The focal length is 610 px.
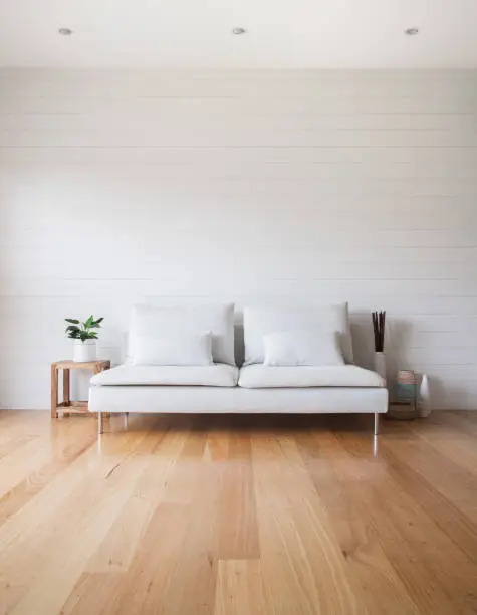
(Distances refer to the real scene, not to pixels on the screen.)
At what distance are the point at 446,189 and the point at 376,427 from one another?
2274mm

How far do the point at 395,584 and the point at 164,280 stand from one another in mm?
3652

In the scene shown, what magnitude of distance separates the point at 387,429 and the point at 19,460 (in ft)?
8.04

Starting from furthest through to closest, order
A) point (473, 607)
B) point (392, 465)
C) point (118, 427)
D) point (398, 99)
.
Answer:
point (398, 99) > point (118, 427) > point (392, 465) > point (473, 607)

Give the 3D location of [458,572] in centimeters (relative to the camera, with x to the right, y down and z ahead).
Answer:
(68, 82, 190)

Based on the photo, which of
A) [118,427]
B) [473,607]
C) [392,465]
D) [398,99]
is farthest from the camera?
[398,99]

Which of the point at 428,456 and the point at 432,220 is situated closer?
the point at 428,456

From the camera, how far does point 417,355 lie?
514cm

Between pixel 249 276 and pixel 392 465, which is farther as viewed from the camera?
pixel 249 276

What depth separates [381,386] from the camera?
410 centimetres

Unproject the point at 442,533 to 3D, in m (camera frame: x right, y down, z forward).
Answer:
(0.75, 0.83, 2.25)

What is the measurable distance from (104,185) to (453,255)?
9.78 ft

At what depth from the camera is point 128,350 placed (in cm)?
499

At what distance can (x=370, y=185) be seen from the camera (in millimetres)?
5160

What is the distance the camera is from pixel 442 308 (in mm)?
5141

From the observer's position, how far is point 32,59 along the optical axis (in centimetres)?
498

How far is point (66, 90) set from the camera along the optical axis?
5.17 meters

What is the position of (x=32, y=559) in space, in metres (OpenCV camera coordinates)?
(-0.67, 0.82, 2.00)

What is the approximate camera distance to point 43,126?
516 centimetres

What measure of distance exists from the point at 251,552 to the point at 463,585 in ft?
2.19

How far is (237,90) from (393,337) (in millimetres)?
2447

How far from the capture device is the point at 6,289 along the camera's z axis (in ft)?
16.9
